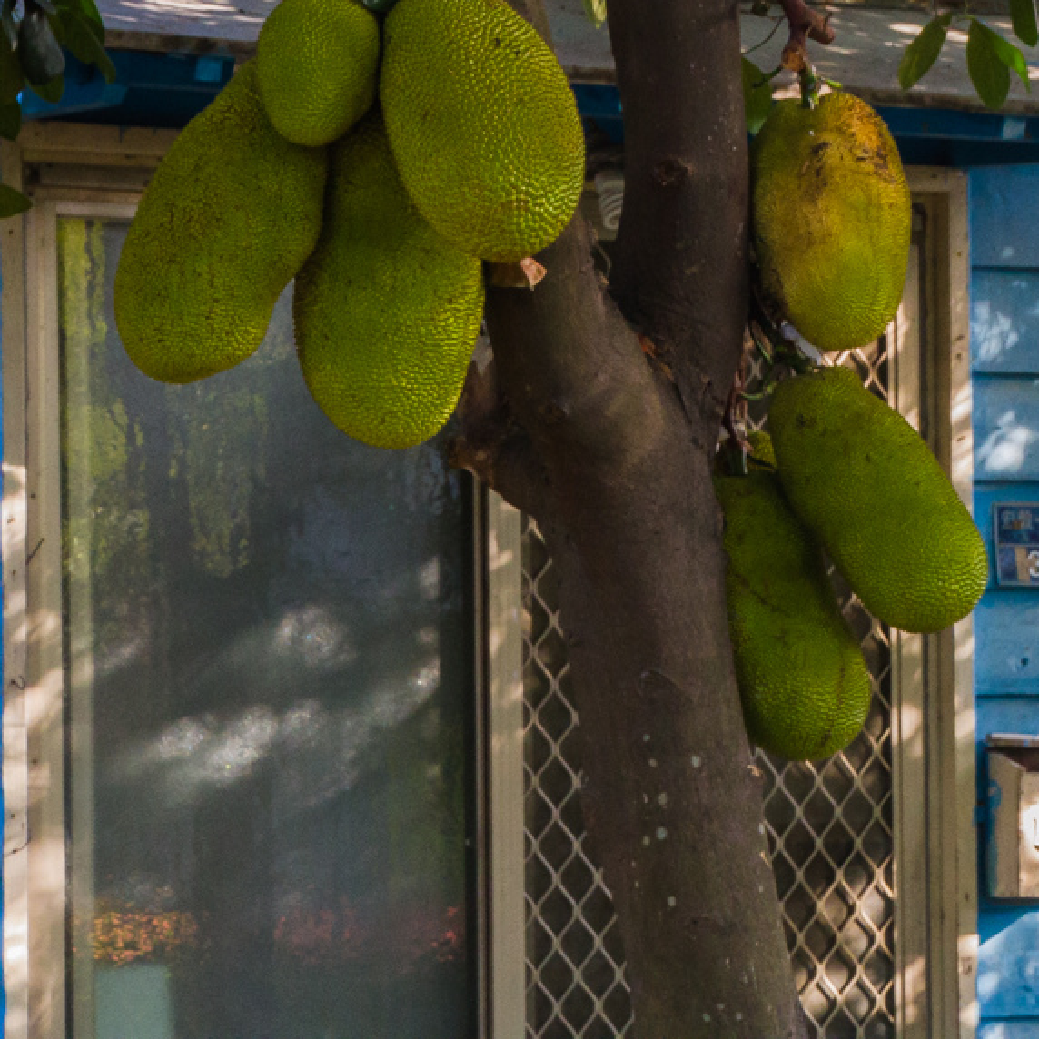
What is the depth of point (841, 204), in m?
5.626
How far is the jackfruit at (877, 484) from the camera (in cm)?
566.2
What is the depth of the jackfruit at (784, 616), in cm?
556.9
